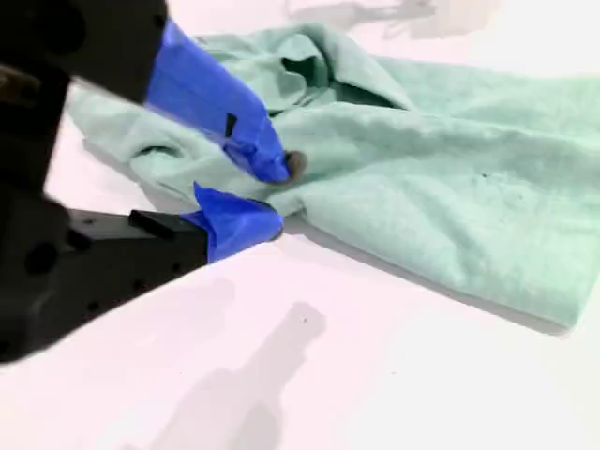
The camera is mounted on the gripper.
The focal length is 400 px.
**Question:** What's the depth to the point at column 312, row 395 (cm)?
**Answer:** The depth is 15.7 centimeters.

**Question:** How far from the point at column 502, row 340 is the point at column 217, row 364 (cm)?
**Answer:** I'd say 11.5 centimeters.

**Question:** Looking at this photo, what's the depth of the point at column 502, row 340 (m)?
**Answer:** The point at column 502, row 340 sits about 0.160 meters away.

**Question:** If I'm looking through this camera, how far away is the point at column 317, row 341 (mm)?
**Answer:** Its depth is about 171 millimeters.

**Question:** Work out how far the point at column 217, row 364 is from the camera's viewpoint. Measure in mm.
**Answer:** I'd say 172 millimeters.

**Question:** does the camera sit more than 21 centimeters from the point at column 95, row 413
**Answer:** no

